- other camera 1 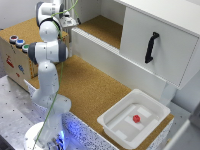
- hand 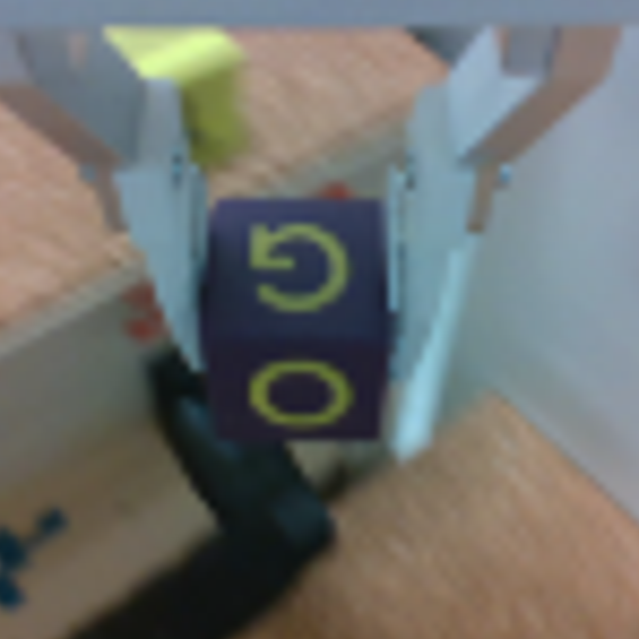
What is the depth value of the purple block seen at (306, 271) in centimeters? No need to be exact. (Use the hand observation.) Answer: around 17 centimeters
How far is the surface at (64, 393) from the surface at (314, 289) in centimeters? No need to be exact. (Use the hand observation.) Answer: around 13 centimeters
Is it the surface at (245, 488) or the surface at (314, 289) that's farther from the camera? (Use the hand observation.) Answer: the surface at (245, 488)
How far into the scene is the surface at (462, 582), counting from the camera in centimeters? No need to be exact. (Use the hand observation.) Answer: around 41 centimeters
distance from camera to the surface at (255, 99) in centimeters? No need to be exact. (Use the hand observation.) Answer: around 27 centimeters
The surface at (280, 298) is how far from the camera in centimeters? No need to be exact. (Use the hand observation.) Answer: around 17 centimeters
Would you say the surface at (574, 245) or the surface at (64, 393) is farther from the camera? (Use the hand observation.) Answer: the surface at (574, 245)
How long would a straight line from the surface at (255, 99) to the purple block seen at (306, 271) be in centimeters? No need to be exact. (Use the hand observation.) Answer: around 12 centimeters
